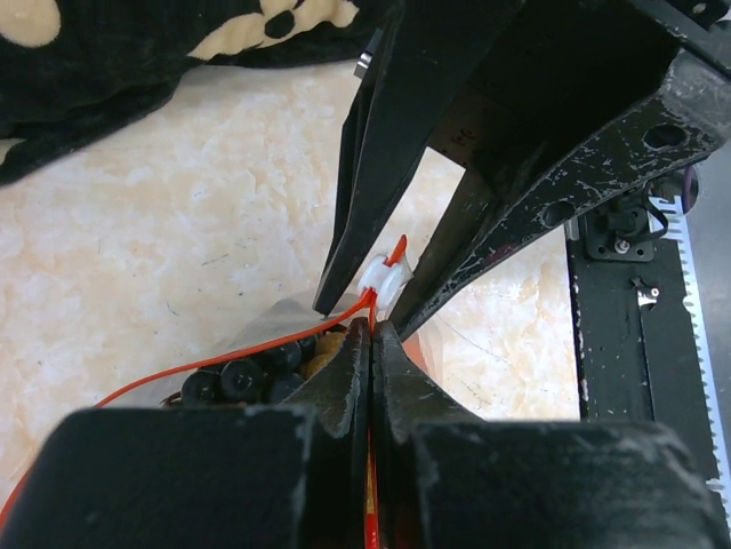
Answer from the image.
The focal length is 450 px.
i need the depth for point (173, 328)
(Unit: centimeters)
I'd estimate 37.4 centimeters.

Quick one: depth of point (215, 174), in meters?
Roughly 0.417 meters from the viewpoint.

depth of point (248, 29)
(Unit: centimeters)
Approximately 38.0 centimeters.

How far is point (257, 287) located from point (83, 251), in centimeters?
My estimate is 15.3 centimeters.

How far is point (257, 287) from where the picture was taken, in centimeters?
Its depth is about 39.2 centimeters.

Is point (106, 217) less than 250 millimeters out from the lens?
nope

